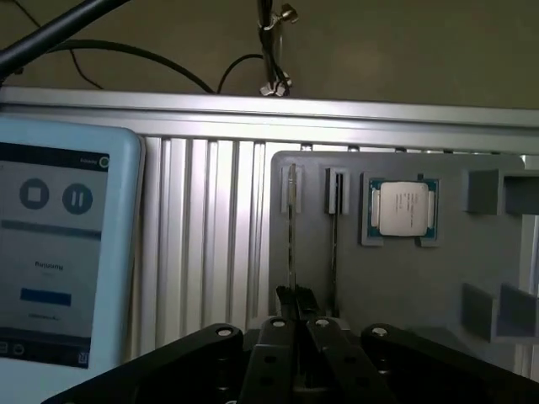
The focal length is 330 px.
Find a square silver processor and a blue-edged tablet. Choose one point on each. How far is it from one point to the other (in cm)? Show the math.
Square silver processor: at (402, 205), depth ~ 25.8 cm
Blue-edged tablet: at (70, 176), depth ~ 24.9 cm
Difference in the image plane ~ 25.6 cm
Depth difference = 25.8 - 24.9 = 0.9 cm
Straight-line distance = sqrt(difference in the image plane**2 + depth difference**2) = sqrt(25.6**2 + 0.9**2) = 25.6 cm
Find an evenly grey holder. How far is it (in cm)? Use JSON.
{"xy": [508, 317], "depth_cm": 26.3}
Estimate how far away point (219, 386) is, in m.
0.10
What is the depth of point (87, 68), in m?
1.10
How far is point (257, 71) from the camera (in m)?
1.08
